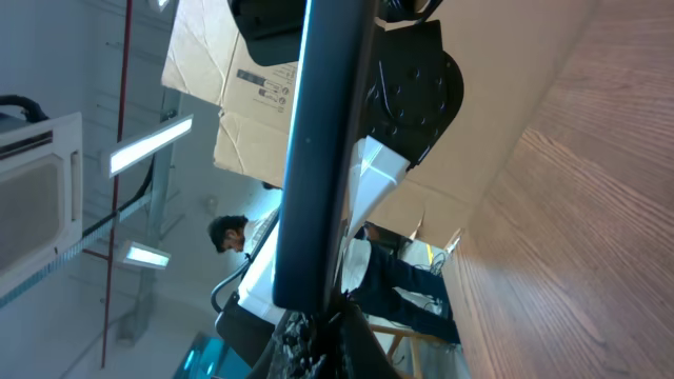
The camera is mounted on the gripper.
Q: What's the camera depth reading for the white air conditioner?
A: approximately 238.7 centimeters
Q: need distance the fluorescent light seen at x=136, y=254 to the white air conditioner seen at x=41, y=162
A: approximately 175.0 centimeters
